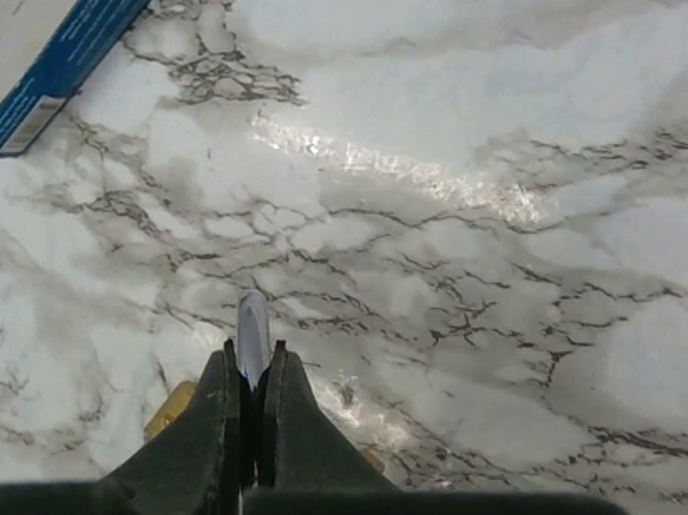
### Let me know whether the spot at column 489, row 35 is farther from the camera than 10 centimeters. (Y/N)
Y

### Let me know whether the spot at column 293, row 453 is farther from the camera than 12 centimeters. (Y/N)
N

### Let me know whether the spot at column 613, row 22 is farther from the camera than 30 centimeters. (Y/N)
N

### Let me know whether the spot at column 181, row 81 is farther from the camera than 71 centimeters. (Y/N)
N

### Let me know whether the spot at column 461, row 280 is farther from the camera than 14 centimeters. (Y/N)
Y

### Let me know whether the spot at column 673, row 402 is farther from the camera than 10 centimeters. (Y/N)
Y

